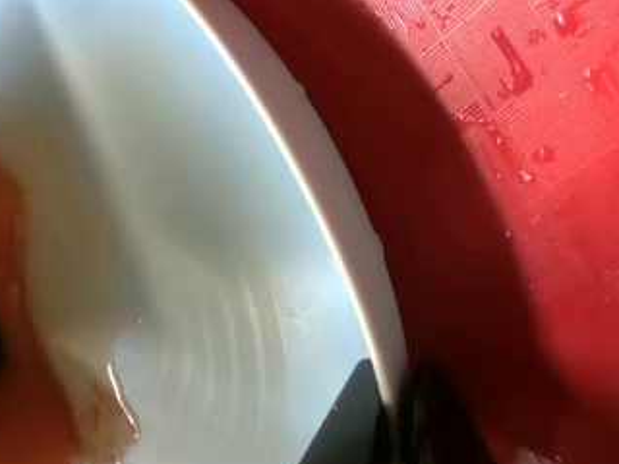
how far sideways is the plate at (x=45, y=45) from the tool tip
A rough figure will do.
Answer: 8cm to the left
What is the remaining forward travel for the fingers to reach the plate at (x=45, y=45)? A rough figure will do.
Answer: 6cm
